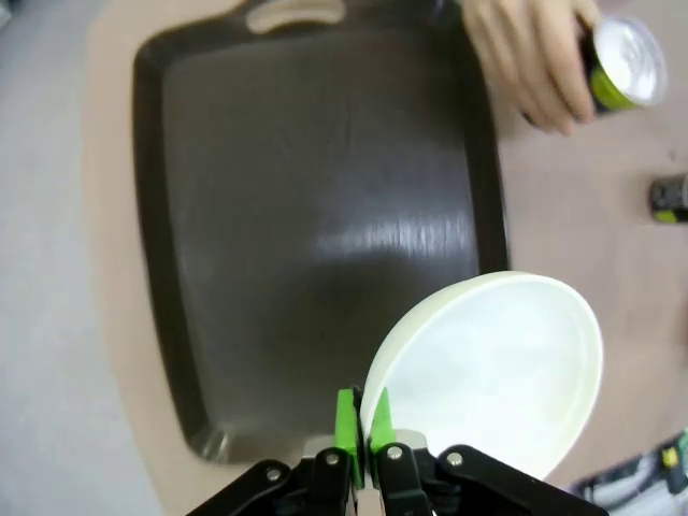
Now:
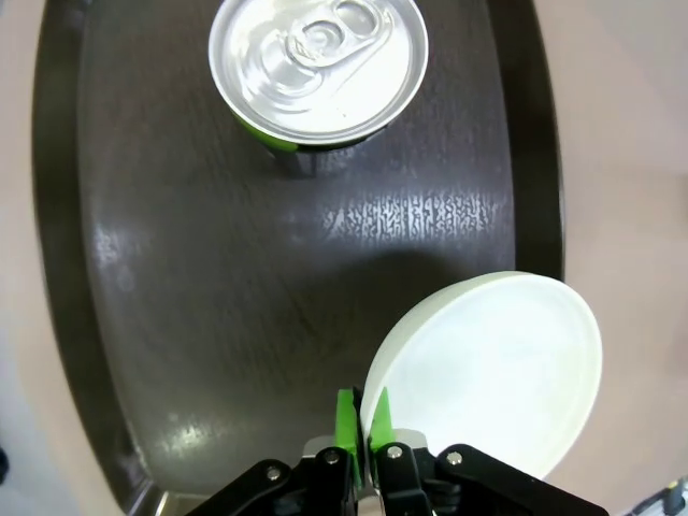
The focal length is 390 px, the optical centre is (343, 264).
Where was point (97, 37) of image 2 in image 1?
[177, 95]
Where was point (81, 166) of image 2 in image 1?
[171, 186]
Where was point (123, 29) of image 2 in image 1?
[197, 91]
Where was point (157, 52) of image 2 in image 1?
[224, 109]
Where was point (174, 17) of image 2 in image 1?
[235, 84]
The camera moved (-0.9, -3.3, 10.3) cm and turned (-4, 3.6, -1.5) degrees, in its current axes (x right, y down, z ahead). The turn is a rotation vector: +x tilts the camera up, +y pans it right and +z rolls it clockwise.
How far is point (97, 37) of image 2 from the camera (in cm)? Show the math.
In image 1: (177, 95)
Lens distortion: too large to triangulate
Estimated depth ≈ 17.7 cm
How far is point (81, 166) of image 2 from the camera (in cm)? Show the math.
In image 1: (171, 186)
Lens distortion: too large to triangulate
Estimated depth ≈ 19.0 cm
